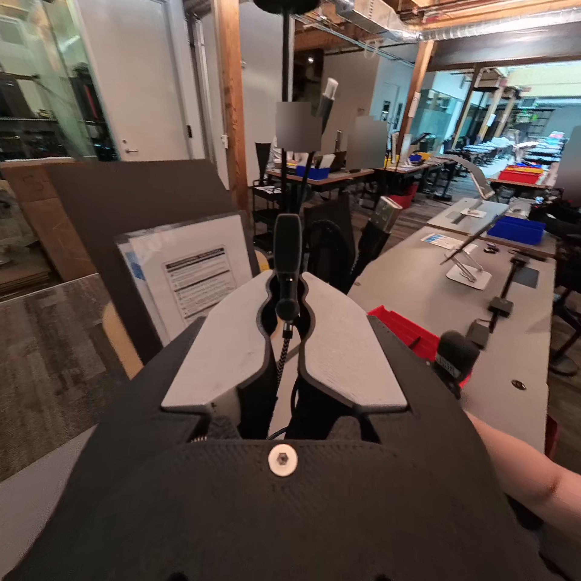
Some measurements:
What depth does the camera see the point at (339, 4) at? 3.42 metres
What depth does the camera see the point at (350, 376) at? 0.07 metres
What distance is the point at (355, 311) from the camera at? 0.10 metres
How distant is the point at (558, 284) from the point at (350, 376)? 2.52 metres
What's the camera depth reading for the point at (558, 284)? 1.73 metres
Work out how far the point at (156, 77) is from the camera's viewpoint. 3.10 metres
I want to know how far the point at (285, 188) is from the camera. 2.06 metres
